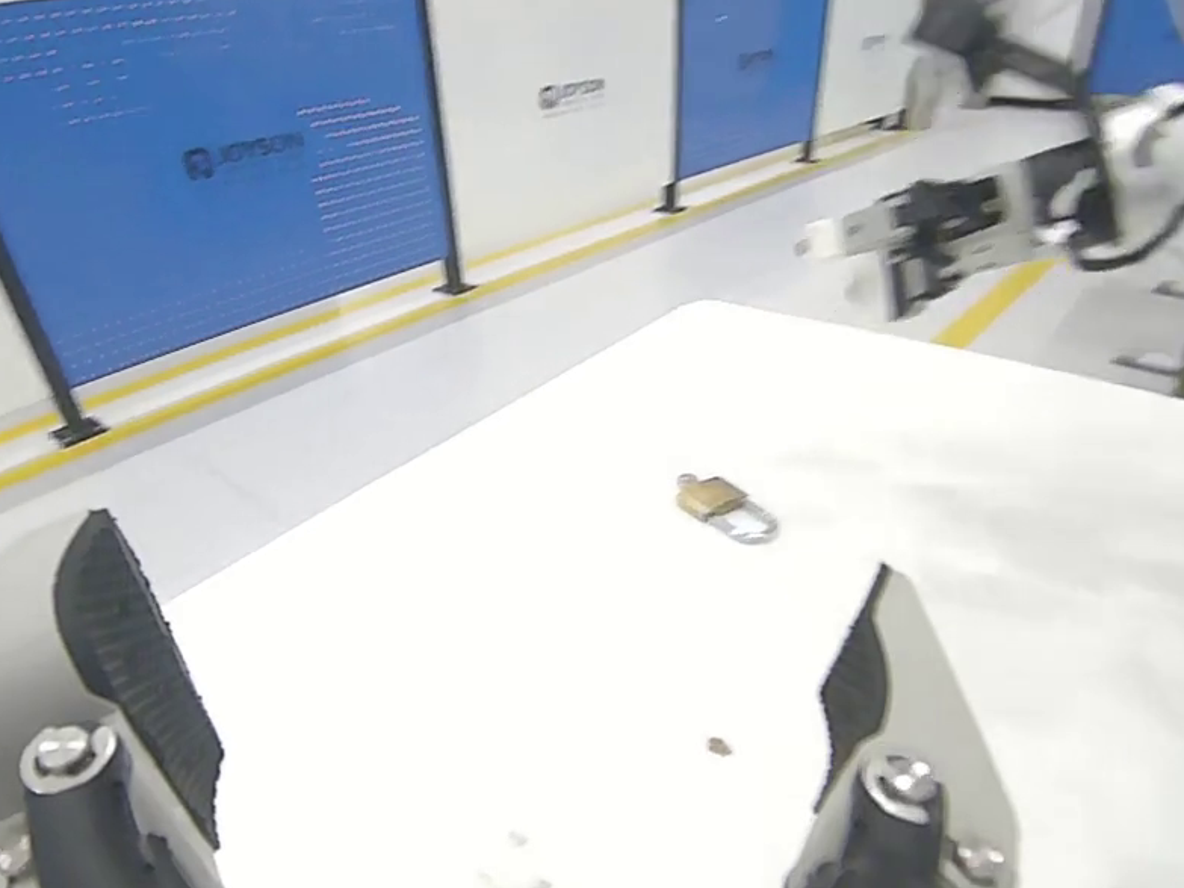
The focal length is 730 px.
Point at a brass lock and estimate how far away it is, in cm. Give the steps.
Position in the image: (714, 502)
Opposite edges: (677, 480), (775, 535)
Apparent size = √((775 − 677)² + (535 − 480)²) = 112 px
Physical size ≈ 8.5 cm
Distance = focal length × physical size ÷ apparent size = 730 × 8.5 ÷ 112 = 55.4 cm
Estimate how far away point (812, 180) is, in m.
3.87
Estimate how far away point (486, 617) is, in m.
0.46
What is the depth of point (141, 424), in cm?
210.6
